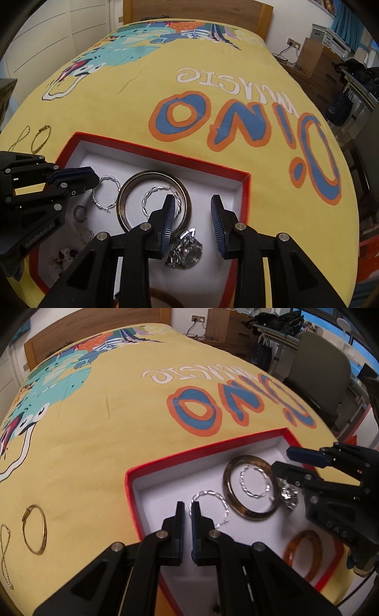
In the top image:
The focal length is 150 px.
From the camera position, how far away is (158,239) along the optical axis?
6.7 cm

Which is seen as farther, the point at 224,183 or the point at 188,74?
the point at 188,74

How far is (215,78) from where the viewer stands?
0.929 feet

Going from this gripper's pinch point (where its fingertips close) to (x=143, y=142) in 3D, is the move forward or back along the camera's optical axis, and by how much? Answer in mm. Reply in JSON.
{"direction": "forward", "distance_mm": 43}

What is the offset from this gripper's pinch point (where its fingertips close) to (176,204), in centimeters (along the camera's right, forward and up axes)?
(-1.7, 0.9, -0.5)

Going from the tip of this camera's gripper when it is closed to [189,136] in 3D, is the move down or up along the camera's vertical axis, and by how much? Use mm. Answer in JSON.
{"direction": "up", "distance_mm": 69}

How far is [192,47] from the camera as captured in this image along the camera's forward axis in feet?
1.494

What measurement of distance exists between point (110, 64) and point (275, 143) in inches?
19.13

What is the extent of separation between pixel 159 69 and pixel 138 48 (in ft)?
1.035

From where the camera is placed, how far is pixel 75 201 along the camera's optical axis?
126 millimetres

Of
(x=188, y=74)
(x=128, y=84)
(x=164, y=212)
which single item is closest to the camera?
(x=164, y=212)

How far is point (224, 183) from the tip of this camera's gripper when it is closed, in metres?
0.035

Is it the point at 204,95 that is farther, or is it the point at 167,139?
the point at 204,95

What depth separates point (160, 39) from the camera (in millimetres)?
547

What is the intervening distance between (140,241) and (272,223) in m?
0.133

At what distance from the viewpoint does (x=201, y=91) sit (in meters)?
0.240

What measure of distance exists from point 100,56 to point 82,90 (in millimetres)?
359

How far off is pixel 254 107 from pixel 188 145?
144mm

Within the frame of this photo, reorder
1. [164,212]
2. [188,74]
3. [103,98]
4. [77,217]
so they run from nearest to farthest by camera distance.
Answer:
[164,212] < [77,217] < [103,98] < [188,74]

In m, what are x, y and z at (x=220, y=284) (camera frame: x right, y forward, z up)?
(0.026, 0.097, -0.113)

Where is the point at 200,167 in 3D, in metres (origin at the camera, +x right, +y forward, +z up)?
(0.007, 0.132, -0.005)

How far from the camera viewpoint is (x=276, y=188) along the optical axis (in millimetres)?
150

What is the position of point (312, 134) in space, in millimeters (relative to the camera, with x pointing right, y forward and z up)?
(244, 219, 56)

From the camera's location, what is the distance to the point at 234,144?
18.0cm

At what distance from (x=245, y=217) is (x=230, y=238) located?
42mm

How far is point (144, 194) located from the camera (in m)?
0.140

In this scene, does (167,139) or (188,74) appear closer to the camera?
(167,139)
